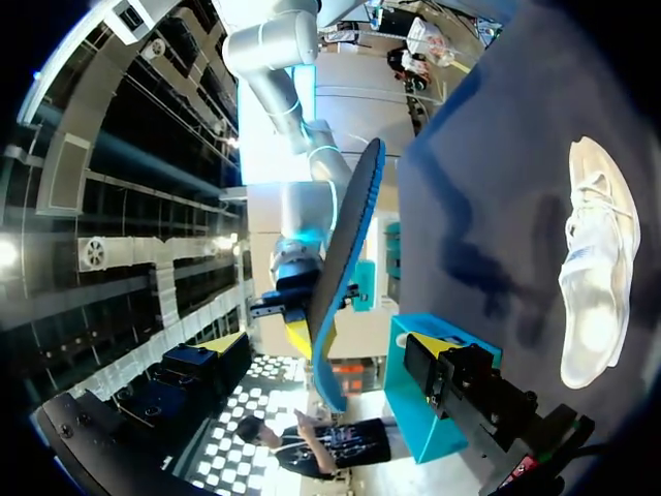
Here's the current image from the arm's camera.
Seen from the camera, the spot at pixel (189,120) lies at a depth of 13.1 ft.
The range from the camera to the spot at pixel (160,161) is 10.6 ft.
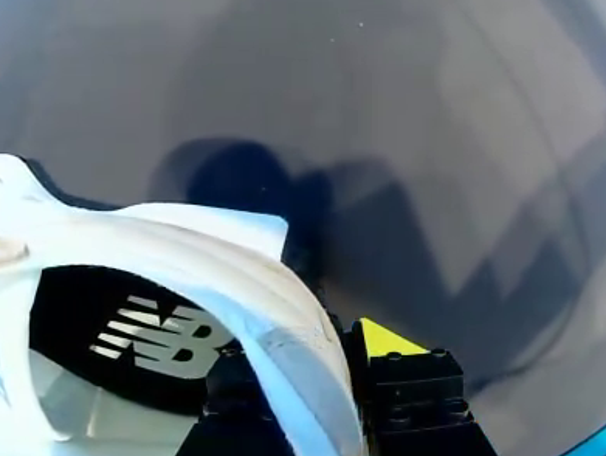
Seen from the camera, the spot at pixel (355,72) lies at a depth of 0.5 ft.
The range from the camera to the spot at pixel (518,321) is 0.6 ft.
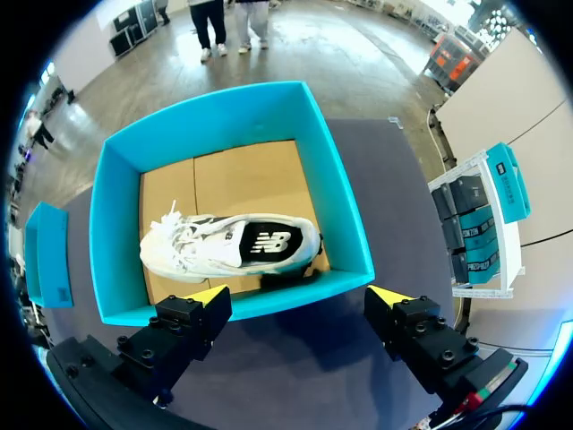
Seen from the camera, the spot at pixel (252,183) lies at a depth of 1.1 ft.
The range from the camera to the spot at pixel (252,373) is 0.8 ft.
